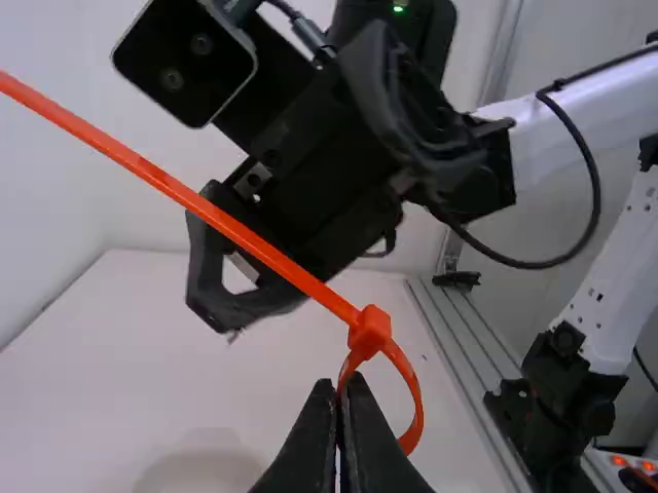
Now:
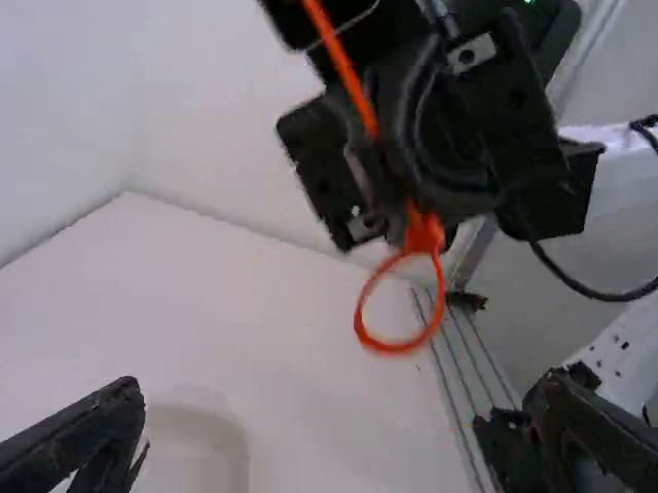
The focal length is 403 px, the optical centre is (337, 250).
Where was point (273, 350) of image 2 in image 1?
[278, 373]
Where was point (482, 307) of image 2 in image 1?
[477, 283]
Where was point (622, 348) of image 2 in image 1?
[597, 300]
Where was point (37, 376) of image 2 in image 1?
[52, 452]
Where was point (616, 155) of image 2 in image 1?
[526, 126]
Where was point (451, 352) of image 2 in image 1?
[453, 334]
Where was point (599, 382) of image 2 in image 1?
[584, 337]
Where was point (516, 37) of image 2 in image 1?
moved
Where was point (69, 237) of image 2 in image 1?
[60, 308]
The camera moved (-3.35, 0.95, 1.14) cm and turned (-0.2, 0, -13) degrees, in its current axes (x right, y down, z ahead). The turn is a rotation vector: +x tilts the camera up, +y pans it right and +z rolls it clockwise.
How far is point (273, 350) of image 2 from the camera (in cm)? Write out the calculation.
Same point in image 1: (278, 373)
Lens distortion: small
Without the rotation = (278, 373) rotated by (0.2, 0, 13) degrees = (252, 355)
Parallax in x = 252 − 273 = -21 px
Pixels from centre = 252 − 337 = -85 px
Depth = (focal length × move right − pixels from centre × move ahead) ÷ parallax = (403 × (-3.35) − (-85) × 1.14) ÷ (-21) = (-1350.05 − (-96.9)) ÷ (-21) = -1253.15 ÷ (-21) = 59.7 cm
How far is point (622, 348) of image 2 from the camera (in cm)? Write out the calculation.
Same point in image 1: (597, 300)
Lens distortion: small
Without the rotation = (597, 300) rotated by (0.2, 0, 13) degrees = (579, 356)
Parallax in x = 579 − 622 = -43 px
Pixels from centre = 579 − 337 = 242 px
Depth = (focal length × move right − pixels from centre × move ahead) ÷ parallax = (403 × (-3.35) − 242 × 1.14) ÷ (-43) = (-1350.05 − 275.88) ÷ (-43) = -1625.93 ÷ (-43) = 37.8 cm
